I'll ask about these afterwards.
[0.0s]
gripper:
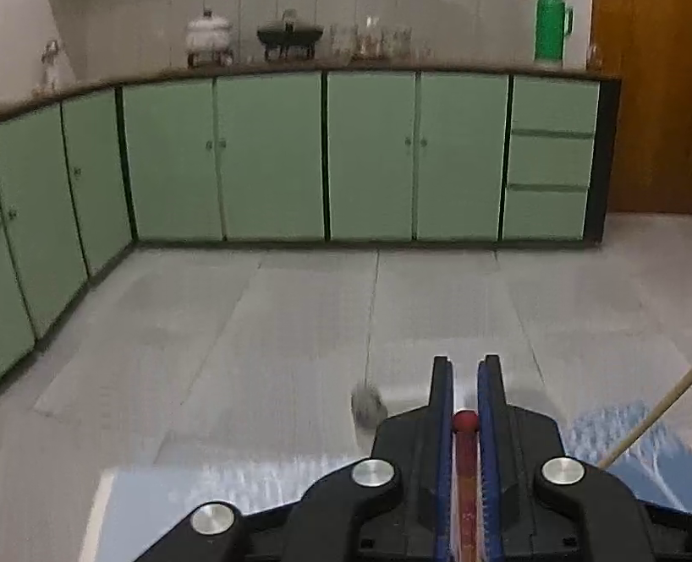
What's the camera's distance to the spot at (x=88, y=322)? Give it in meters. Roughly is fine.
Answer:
1.7 metres
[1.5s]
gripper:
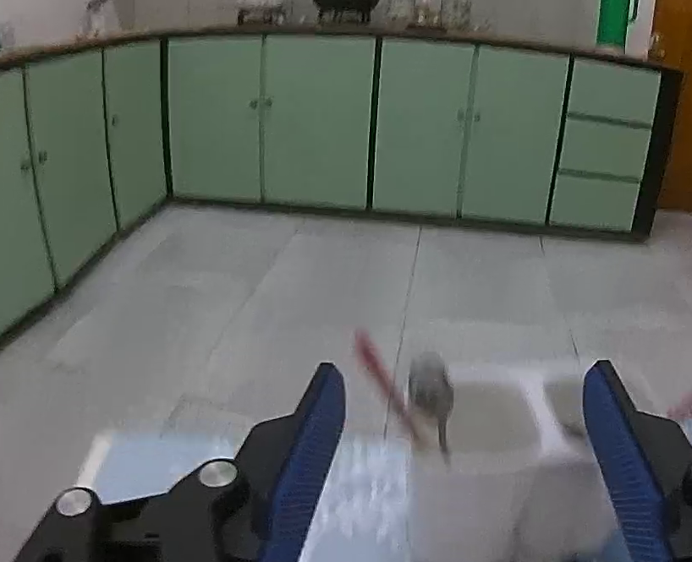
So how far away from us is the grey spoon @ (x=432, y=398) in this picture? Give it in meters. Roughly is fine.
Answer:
0.3 metres
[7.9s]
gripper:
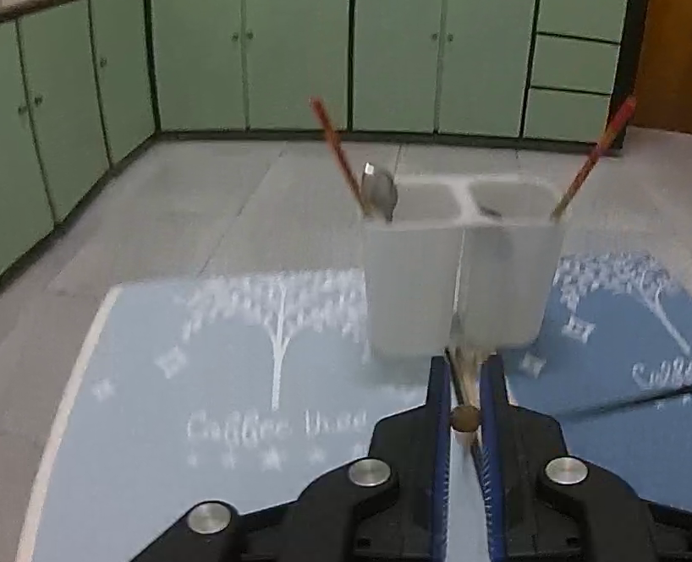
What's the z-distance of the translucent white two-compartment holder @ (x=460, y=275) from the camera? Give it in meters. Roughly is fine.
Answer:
0.4 metres
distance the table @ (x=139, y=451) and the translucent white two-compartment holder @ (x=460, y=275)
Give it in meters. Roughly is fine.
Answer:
0.3 metres
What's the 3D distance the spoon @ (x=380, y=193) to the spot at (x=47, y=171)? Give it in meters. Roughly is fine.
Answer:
1.6 metres
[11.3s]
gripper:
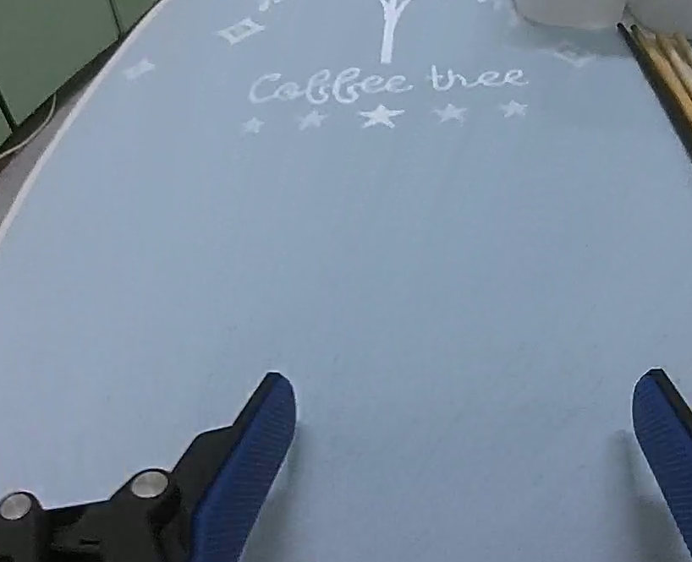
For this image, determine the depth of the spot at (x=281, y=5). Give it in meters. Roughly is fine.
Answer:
0.3 metres
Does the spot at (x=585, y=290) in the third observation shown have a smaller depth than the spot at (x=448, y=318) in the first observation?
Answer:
Yes
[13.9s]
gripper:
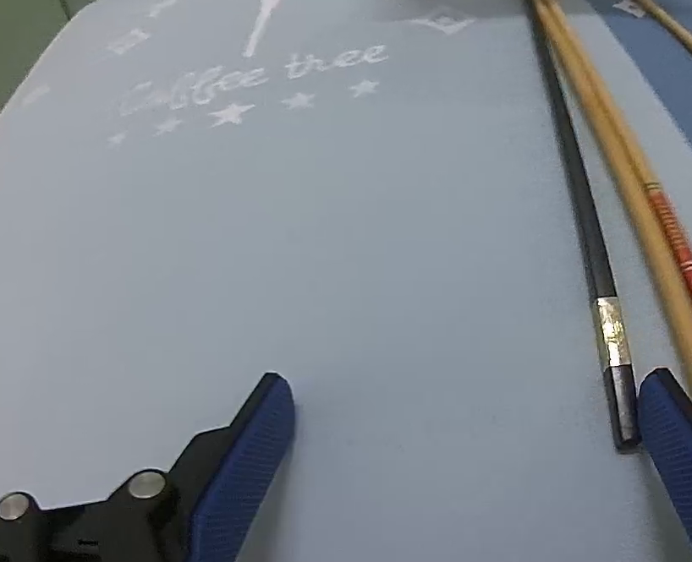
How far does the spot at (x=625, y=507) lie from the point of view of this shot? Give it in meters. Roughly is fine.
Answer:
0.1 metres
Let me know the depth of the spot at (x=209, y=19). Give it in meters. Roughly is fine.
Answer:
0.3 metres
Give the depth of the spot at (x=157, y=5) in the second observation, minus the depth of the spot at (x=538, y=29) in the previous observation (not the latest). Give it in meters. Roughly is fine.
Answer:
2.2 metres
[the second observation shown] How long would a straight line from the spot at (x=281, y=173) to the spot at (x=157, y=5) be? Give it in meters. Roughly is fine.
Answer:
1.3 metres
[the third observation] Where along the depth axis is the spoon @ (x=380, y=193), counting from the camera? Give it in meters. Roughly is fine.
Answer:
0.4 metres
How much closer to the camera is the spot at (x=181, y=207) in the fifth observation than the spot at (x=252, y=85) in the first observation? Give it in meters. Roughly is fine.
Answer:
1.8 metres
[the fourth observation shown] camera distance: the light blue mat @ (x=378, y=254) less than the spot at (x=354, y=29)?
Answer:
Yes
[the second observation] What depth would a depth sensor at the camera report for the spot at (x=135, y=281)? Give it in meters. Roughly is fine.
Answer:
1.7 metres
